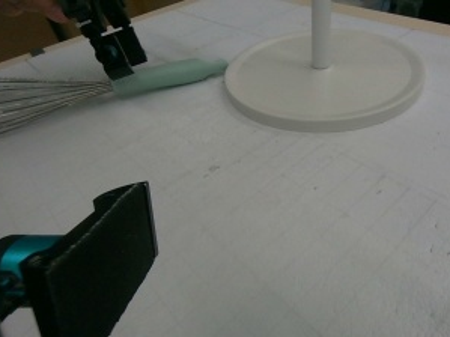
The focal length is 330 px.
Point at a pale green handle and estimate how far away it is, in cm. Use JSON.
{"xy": [184, 71], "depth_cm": 35.9}
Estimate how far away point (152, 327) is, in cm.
17.4
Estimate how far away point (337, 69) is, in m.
0.341
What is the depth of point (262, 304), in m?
0.178
